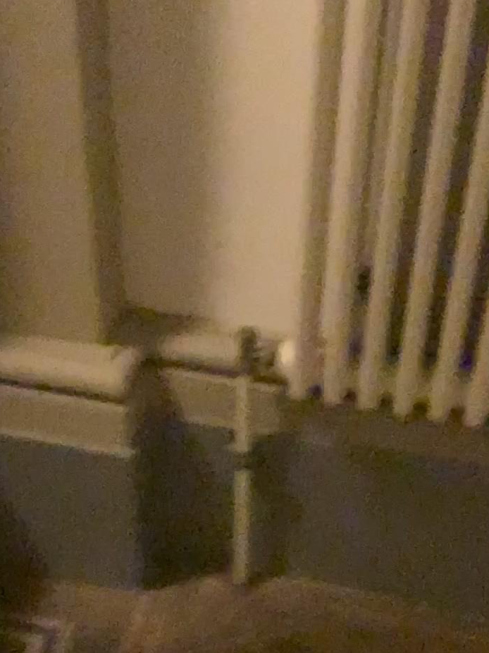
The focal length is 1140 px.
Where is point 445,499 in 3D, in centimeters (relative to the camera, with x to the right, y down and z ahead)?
(29, 25, 163)

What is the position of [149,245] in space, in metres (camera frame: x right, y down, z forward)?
(-0.13, -0.11, 1.57)

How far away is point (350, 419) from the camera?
5.19ft

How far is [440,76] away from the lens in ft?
4.00

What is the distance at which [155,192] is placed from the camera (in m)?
1.52

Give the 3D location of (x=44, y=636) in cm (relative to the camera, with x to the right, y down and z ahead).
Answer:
(-30, 47, 168)

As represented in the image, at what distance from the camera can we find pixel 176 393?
1.65 m

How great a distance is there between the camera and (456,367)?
1465mm

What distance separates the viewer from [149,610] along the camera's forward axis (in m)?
1.73

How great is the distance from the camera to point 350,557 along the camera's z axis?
1.74m

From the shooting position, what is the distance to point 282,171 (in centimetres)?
146

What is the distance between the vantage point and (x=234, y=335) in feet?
5.24
